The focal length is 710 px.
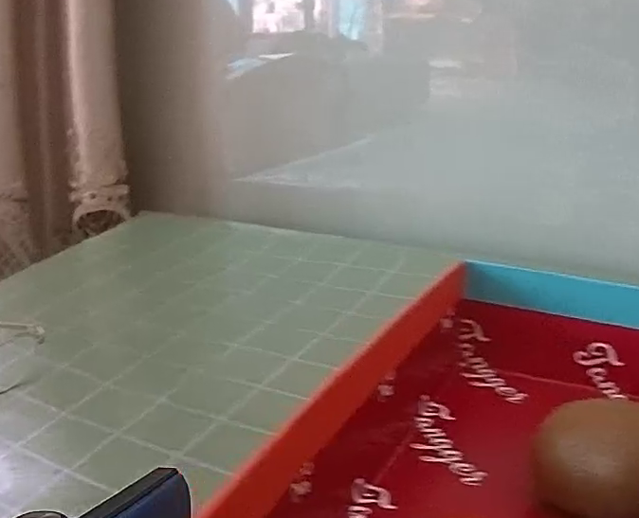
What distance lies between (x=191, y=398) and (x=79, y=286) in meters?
0.187

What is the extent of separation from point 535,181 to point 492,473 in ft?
1.003

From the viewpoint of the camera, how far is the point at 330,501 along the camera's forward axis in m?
0.236

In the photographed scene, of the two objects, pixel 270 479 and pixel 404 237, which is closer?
pixel 270 479

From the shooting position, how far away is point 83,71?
62.3 centimetres

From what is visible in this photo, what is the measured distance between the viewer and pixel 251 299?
0.448m

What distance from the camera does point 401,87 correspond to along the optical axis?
554mm

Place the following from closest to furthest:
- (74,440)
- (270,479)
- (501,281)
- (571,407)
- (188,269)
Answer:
(270,479), (571,407), (74,440), (501,281), (188,269)

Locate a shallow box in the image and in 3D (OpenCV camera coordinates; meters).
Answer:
(321, 419), at (0.000, 0.052, 0.228)

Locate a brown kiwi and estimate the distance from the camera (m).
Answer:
(615,466), 0.216 m

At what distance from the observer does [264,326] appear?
413mm

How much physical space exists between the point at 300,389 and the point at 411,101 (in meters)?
0.296

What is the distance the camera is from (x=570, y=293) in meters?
0.320

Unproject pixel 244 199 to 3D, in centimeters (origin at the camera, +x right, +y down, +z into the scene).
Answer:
(-7.1, -5.6, 66.3)

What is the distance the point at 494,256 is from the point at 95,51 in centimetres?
40.5

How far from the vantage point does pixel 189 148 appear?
0.680 m

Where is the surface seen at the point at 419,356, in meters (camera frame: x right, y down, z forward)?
(0.043, 0.042, 0.303)

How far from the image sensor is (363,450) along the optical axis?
10.21 inches
